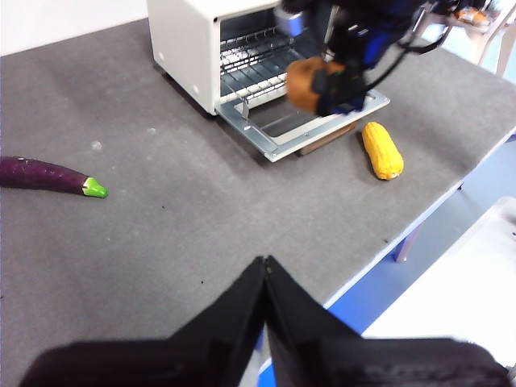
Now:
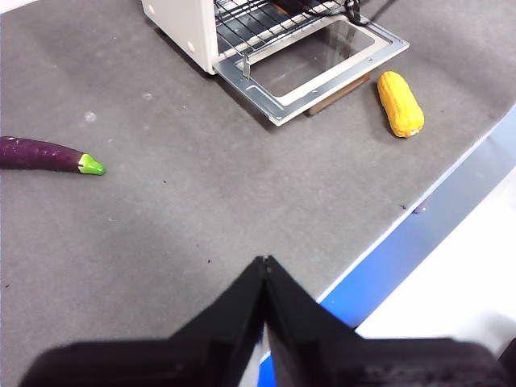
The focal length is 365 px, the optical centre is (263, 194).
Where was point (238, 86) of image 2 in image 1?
[237, 126]
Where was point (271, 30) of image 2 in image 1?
[269, 80]
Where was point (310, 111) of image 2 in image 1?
[301, 151]
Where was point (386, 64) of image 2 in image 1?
[370, 116]
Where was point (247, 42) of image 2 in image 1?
[247, 89]
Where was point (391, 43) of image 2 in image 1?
[374, 98]
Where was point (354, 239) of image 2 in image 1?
[340, 267]
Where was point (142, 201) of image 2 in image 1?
[141, 224]
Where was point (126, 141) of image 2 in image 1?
[129, 169]
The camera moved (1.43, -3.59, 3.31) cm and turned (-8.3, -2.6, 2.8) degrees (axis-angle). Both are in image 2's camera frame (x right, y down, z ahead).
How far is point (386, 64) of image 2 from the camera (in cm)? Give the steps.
In image 1: (370, 116)
Lens distortion: small
Without the rotation = (370, 116) rotated by (8.3, 2.6, -2.8) degrees = (388, 51)
Parallax in y = 51 − 64 = -13 px
Pixels from centre = 51 − 194 = -143 px
Depth = (focal length × move down − pixels from centre × move ahead) / parallax = (365 × (-3.59) − (-143) × 3.31) / (-13) = (-1310.35 − (-473.33)) / (-13) = -837.02 / (-13) = 64.4 cm
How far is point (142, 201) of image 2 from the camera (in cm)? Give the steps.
In image 1: (141, 224)
Lens distortion: small
Without the rotation = (141, 224) rotated by (8.3, 2.6, -2.8) degrees = (160, 176)
Parallax in y = 176 − 201 = -25 px
Pixels from centre = 176 − 194 = -18 px
Depth = (focal length × move down − pixels from centre × move ahead) / parallax = (365 × (-3.59) − (-18) × 3.31) / (-25) = (-1310.35 − (-59.58)) / (-25) = -1250.77 / (-25) = 50.0 cm
